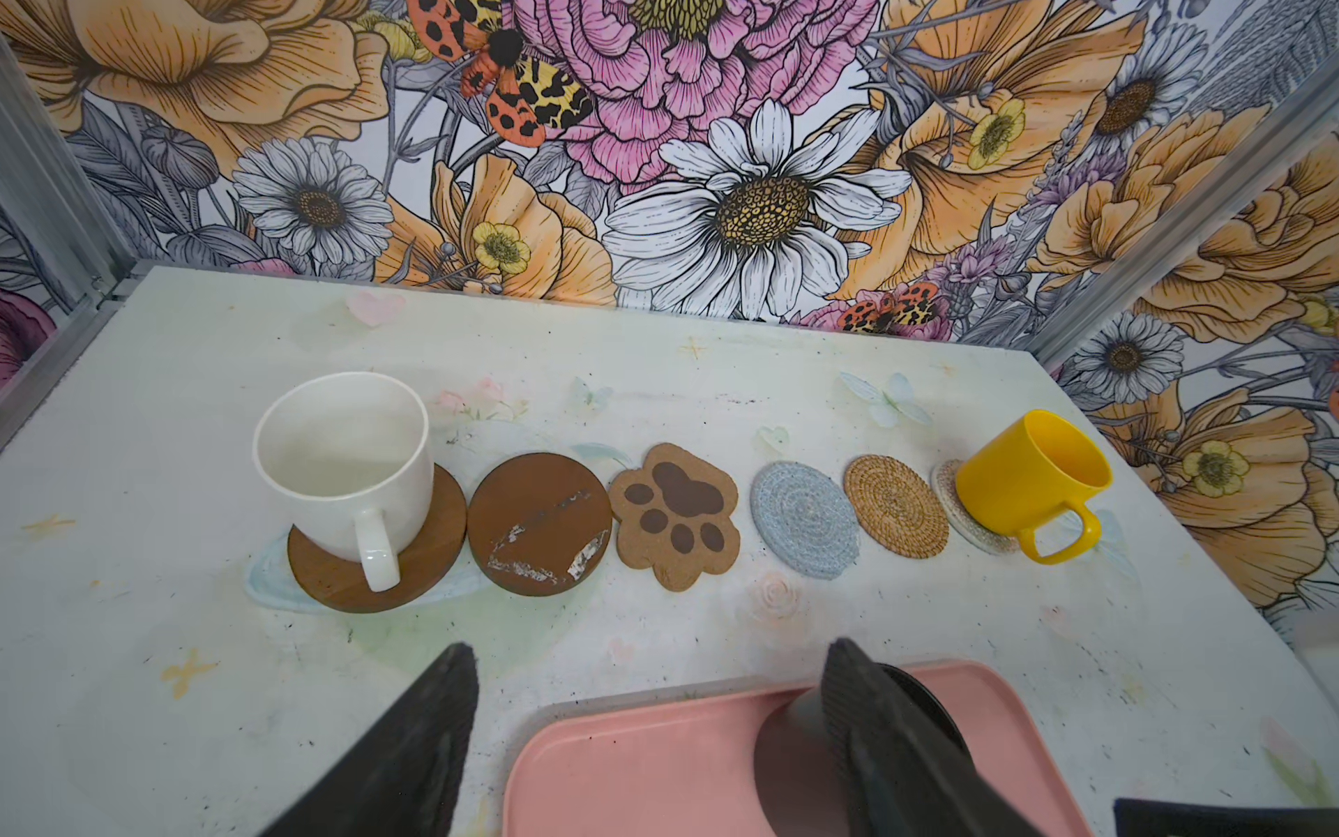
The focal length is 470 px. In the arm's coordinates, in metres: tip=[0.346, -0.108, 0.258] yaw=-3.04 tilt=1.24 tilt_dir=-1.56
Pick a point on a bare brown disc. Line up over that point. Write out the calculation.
Bare brown disc: at (539, 522)
Where the gripper would land: (547, 813)
Offset right in the picture ≈ -0.030 m
Offset up in the picture ≈ 0.161 m
Picture right, in the arm's axes = (cos(yaw), sin(yaw)) = (cos(-3.04), sin(-3.04)) = (-0.995, -0.101)
Picture up, in the arm's axes = (-sin(yaw), cos(yaw)) = (0.101, -0.995)
Move = offset right × picture right + offset up × picture up = -0.030 × (-0.995, -0.101) + 0.161 × (0.101, -0.995) = (0.046, -0.157) m
Target = tip + move = (0.346, -0.108) + (0.046, -0.157) = (0.392, -0.265) m
Distance to move = √(0.046² + (-0.157)²) = 0.164 m
Already lined up (within 0.02 m)? 0.164 ≥ 0.02, so no
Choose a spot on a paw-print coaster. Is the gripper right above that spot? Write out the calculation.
Paw-print coaster: at (674, 515)
Where the gripper would land: (547, 813)
Offset right in the picture ≈ 0.079 m
Offset up in the picture ≈ 0.183 m
Picture right, in the arm's axes = (cos(yaw), sin(yaw)) = (cos(-3.04), sin(-3.04)) = (-0.995, -0.101)
Picture up, in the arm's axes = (-sin(yaw), cos(yaw)) = (0.101, -0.995)
Move = offset right × picture right + offset up × picture up = 0.079 × (-0.995, -0.101) + 0.183 × (0.101, -0.995) = (-0.060, -0.190) m
Target = tip + move = (0.346, -0.108) + (-0.060, -0.190) = (0.286, -0.298) m
Distance to move = √((-0.060)² + (-0.190)²) = 0.199 m
Lined up (within 0.02 m)? 0.199 ≥ 0.02, so no
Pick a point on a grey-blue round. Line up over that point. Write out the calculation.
Grey-blue round: at (804, 518)
Where the gripper would land: (547, 813)
Offset right in the picture ≈ 0.203 m
Offset up in the picture ≈ 0.195 m
Picture right, in the arm's axes = (cos(yaw), sin(yaw)) = (cos(-3.04), sin(-3.04)) = (-0.995, -0.101)
Picture up, in the arm's axes = (-sin(yaw), cos(yaw)) = (0.101, -0.995)
Move = offset right × picture right + offset up × picture up = 0.203 × (-0.995, -0.101) + 0.195 × (0.101, -0.995) = (-0.182, -0.215) m
Target = tip + move = (0.346, -0.108) + (-0.182, -0.215) = (0.164, -0.323) m
Distance to move = √((-0.182)² + (-0.215)²) = 0.282 m
Already lined up (within 0.02 m)? 0.282 ≥ 0.02, so no
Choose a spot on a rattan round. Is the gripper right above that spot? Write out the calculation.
Rattan round: at (895, 504)
Where the gripper would land: (547, 813)
Offset right in the picture ≈ 0.310 m
Offset up in the picture ≈ 0.225 m
Picture right, in the arm's axes = (cos(yaw), sin(yaw)) = (cos(-3.04), sin(-3.04)) = (-0.995, -0.101)
Picture up, in the arm's axes = (-sin(yaw), cos(yaw)) = (0.101, -0.995)
Move = offset right × picture right + offset up × picture up = 0.310 × (-0.995, -0.101) + 0.225 × (0.101, -0.995) = (-0.286, -0.255) m
Target = tip + move = (0.346, -0.108) + (-0.286, -0.255) = (0.060, -0.363) m
Distance to move = √((-0.286)² + (-0.255)²) = 0.383 m
Lined up (within 0.02 m)? 0.383 ≥ 0.02, so no
